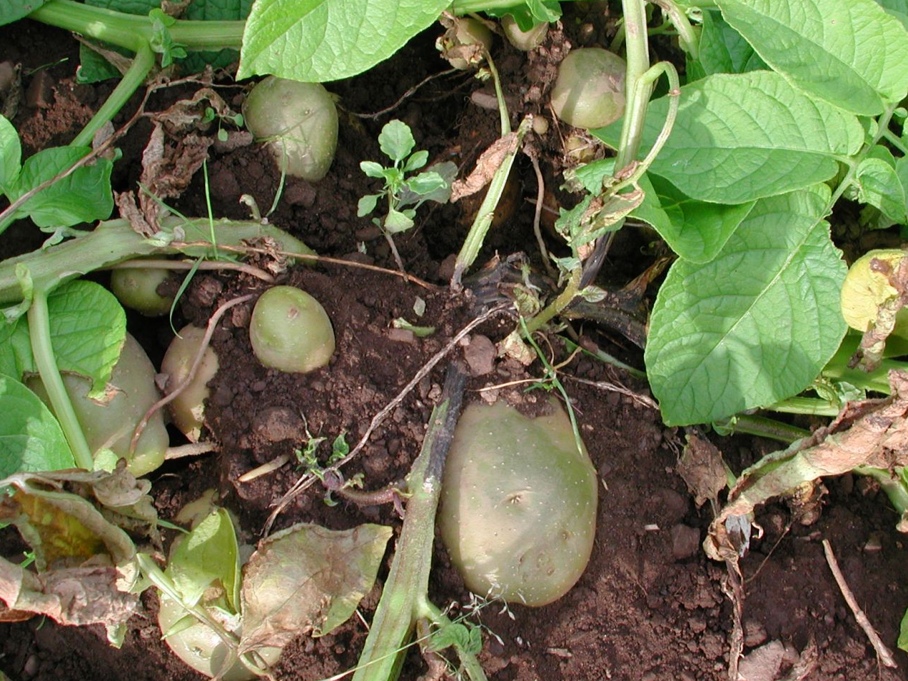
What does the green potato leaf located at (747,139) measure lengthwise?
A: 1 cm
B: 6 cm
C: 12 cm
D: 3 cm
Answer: C
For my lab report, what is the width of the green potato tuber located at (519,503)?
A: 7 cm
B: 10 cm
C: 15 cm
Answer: A
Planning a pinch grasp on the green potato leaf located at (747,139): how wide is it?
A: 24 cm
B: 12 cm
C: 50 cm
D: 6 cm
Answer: D
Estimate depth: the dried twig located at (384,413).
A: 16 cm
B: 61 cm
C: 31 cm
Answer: B
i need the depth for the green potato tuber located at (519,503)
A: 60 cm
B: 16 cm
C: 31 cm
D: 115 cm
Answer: A
